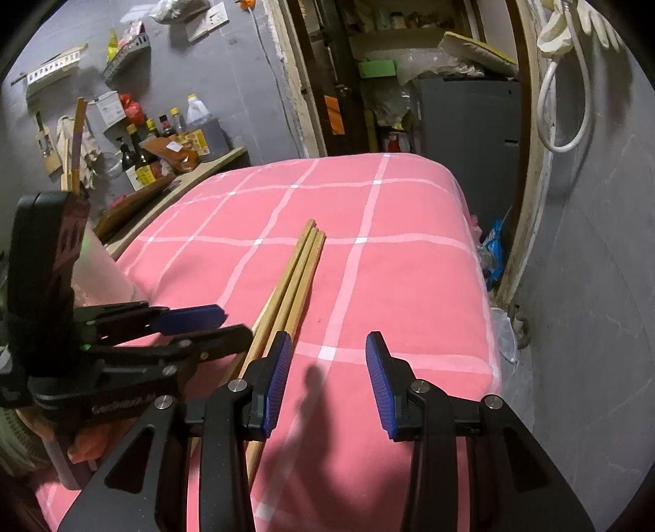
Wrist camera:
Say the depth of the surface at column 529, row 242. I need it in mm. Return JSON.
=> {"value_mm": 660}
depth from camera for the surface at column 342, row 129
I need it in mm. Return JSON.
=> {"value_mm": 1220}
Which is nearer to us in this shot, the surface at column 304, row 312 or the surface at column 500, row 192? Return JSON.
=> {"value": "surface at column 304, row 312"}
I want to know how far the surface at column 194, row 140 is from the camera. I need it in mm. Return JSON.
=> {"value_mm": 678}
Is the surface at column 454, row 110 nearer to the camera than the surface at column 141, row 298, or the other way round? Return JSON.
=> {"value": "surface at column 141, row 298"}
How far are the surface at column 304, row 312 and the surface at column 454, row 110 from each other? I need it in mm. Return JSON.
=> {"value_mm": 1026}
